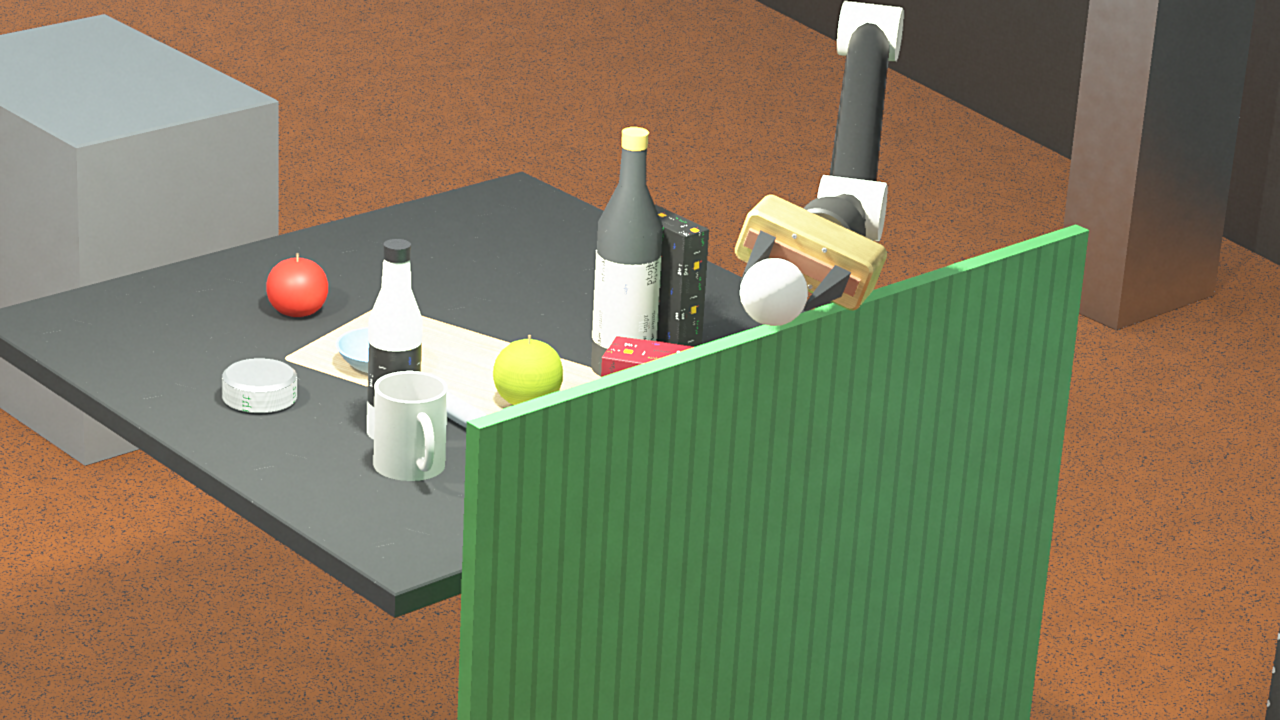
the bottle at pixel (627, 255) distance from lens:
3.6 metres.
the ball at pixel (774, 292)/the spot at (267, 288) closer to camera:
The ball at pixel (774, 292).
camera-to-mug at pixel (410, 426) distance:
3.4 metres.
